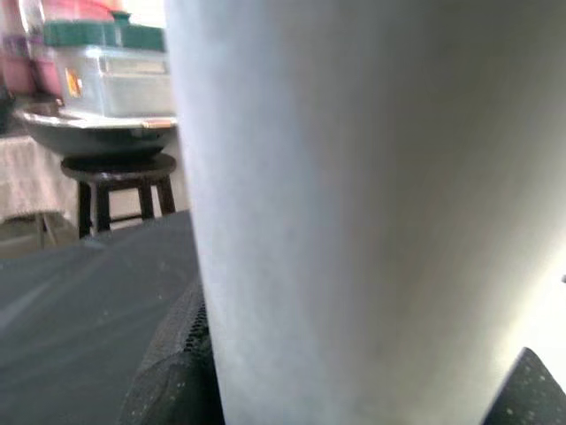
How far from the camera would you say point (319,371) is? Answer: ~6.0 cm
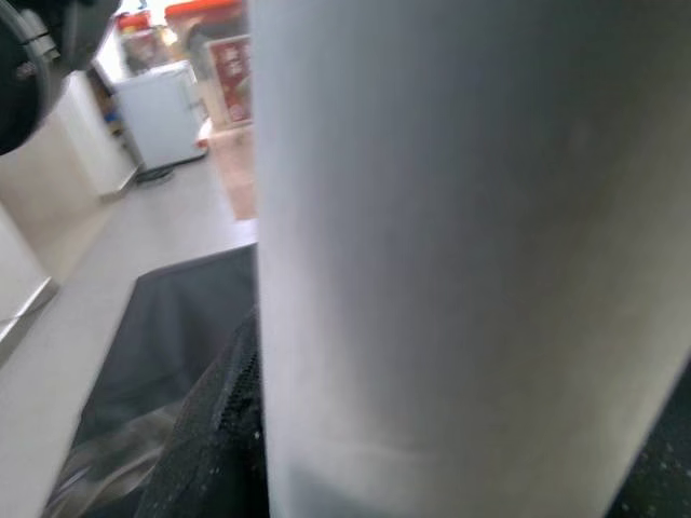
How far from the camera would you say point (307,268) is? Answer: ~5.4 cm
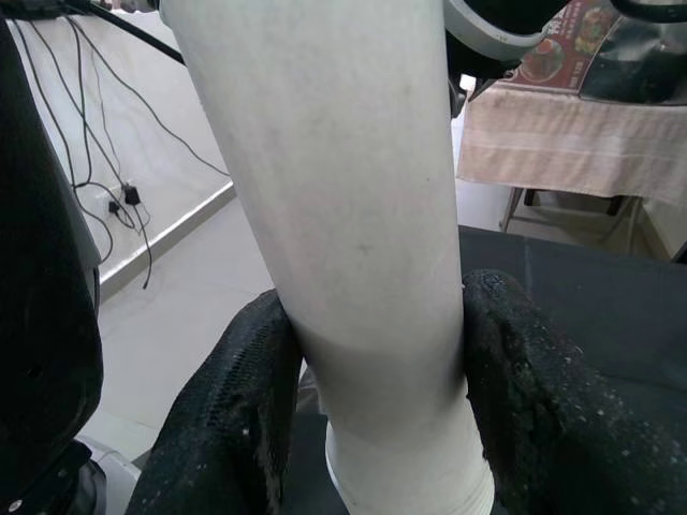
How far from the camera would you say point (339,466) is? Answer: ~10.2 cm
